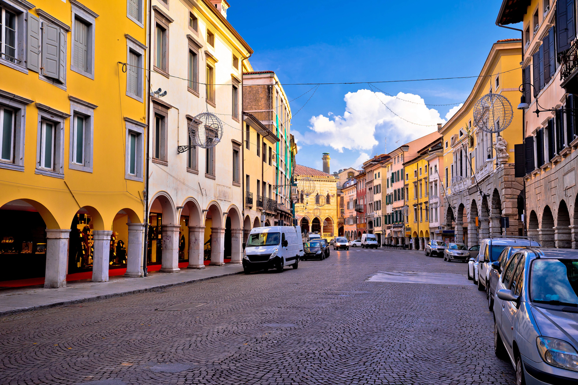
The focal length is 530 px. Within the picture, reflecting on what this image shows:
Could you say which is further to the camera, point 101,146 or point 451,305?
point 101,146

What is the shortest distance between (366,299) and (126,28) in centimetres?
1447

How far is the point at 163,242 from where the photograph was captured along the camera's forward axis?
953 inches

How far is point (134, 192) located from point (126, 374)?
1573cm

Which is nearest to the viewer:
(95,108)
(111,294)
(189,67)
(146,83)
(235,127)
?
(111,294)

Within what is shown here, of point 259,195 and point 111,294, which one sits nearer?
point 111,294

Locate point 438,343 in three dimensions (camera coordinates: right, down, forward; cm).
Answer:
(233, 235, 820)

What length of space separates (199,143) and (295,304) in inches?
607

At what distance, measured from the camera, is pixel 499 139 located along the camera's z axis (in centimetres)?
3544

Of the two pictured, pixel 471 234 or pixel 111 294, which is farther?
pixel 471 234

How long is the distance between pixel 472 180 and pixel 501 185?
10.6 m

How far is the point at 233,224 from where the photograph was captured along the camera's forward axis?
33.8 meters

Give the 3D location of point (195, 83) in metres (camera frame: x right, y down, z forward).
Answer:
(-4.85, -5.64, 27.30)

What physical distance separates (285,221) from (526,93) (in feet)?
109

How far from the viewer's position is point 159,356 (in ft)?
23.3

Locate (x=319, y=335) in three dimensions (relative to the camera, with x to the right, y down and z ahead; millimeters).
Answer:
(501, 2355, 8672)

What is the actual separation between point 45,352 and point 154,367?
6.74 ft

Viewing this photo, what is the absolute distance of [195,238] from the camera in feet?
88.4

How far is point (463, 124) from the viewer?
50281 millimetres

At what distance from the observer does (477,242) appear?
47719 mm

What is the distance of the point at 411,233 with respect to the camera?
77.0m

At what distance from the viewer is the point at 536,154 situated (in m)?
25.7

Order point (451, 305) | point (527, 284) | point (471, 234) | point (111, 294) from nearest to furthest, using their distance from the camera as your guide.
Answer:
point (527, 284) → point (451, 305) → point (111, 294) → point (471, 234)
